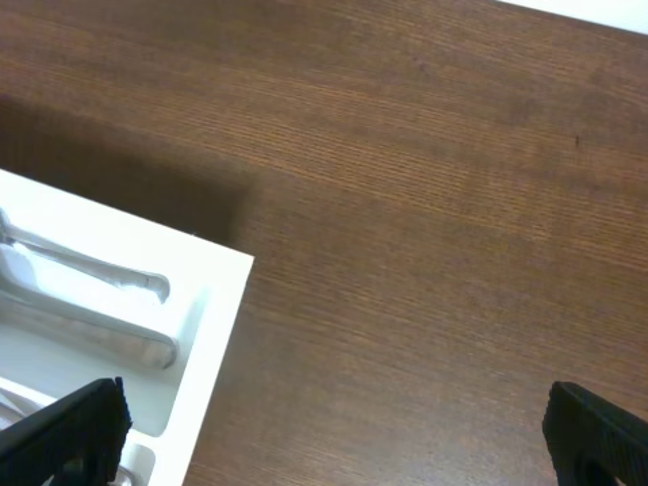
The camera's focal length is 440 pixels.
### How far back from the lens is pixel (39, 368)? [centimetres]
Maybe 29 centimetres.

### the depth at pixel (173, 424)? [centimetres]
Around 25 centimetres.

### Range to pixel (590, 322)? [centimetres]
Roughly 27 centimetres.

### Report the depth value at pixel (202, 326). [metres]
0.25 metres from the camera.

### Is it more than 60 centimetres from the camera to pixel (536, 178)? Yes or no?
no

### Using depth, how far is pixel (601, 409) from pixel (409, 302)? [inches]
About 8 inches apart.

